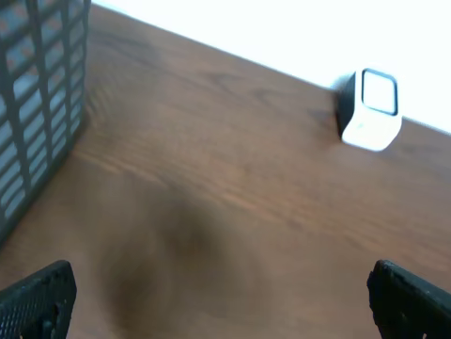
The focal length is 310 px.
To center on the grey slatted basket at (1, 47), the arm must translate left.
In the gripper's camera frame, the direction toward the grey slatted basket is up.
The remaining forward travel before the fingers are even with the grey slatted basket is 4.3 inches.
